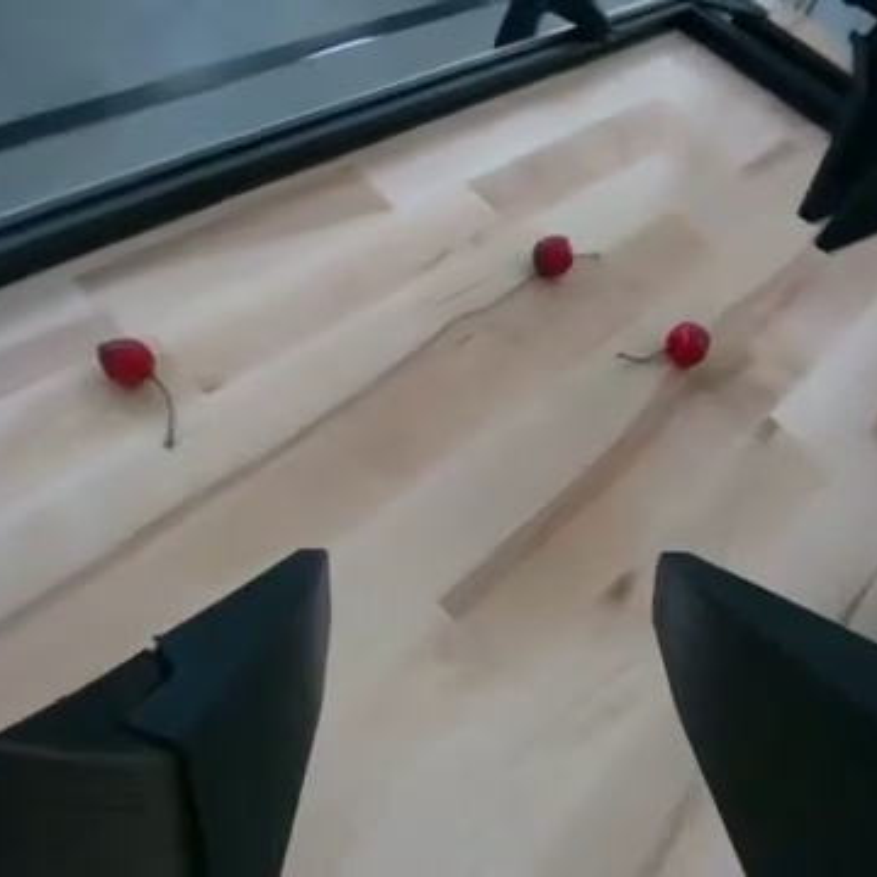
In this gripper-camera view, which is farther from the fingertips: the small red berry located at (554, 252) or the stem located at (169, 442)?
The small red berry.
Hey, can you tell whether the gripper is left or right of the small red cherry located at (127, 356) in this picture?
Right.
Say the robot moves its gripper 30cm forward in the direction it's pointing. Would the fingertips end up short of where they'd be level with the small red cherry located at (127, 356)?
No.
